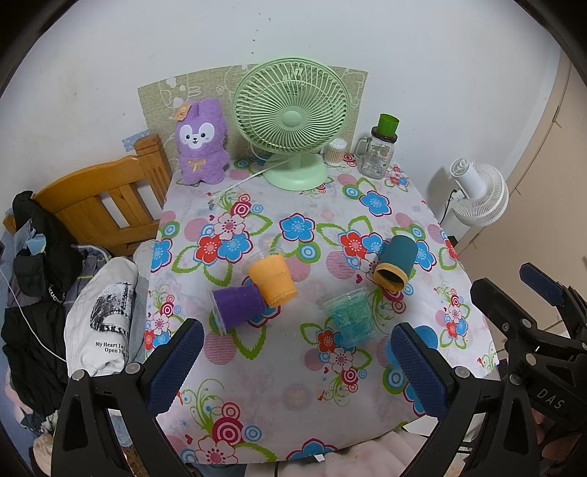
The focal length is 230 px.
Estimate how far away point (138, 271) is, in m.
0.573
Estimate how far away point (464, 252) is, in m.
1.260
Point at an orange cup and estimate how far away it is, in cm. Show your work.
Position in the image: (273, 279)
Endpoints: (257, 287), (290, 274)
Size in the image = √((290 - 257)² + (287 - 274)²) = 35 px
Real size ≈ 5.7 cm
Depth = focal length × real size / size in the image = 230 × 5.7 / 35 = 37.5 cm
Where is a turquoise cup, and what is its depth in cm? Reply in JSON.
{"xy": [352, 317], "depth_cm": 31.8}
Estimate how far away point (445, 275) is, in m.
0.434
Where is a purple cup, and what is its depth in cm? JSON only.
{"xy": [237, 305], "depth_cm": 31.9}
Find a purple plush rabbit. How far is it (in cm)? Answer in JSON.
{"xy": [202, 143], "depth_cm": 45.6}
